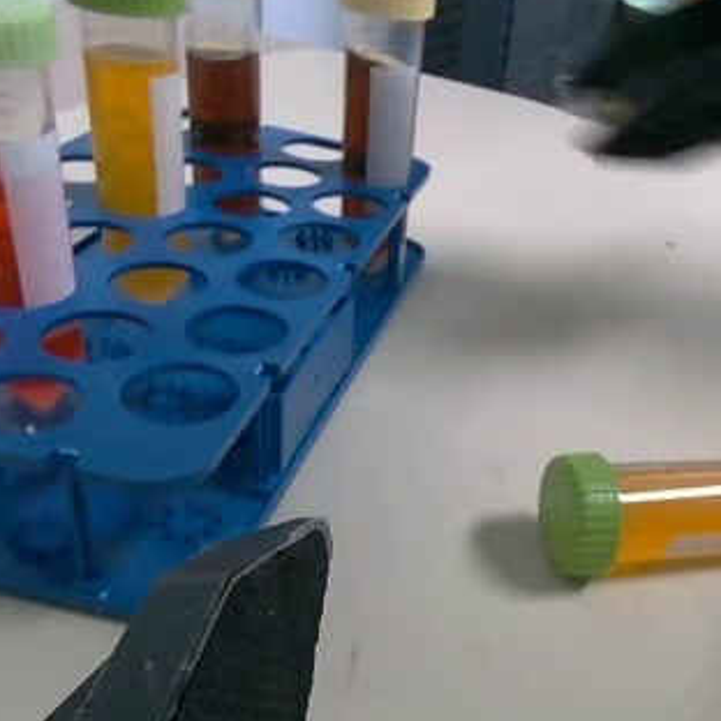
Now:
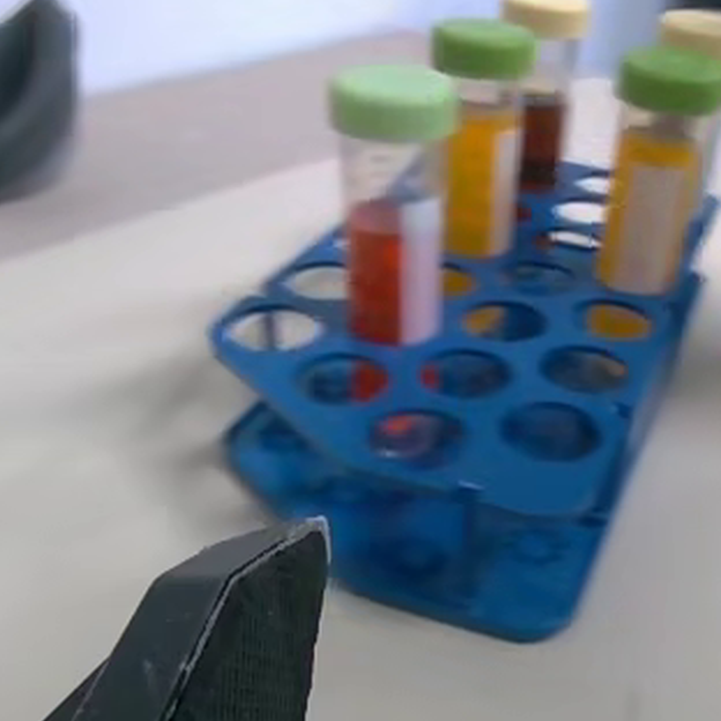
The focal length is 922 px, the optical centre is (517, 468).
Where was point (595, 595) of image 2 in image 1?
hidden
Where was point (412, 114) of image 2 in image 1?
[1, 34]
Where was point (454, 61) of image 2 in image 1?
out of view
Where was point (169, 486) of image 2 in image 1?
out of view
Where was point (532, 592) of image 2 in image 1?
hidden
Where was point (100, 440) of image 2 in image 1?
out of view
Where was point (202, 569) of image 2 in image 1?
on the gripper
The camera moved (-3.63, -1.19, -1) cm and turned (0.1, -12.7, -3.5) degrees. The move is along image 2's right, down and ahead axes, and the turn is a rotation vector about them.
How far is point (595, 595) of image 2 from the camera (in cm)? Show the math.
Same point in image 1: hidden, so can't triangulate
Depth by eye ≈ 26.2 cm
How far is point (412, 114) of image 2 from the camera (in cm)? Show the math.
Same point in image 1: (1, 34)
Lens distortion: too large to triangulate
Depth by eye ≈ 24.0 cm
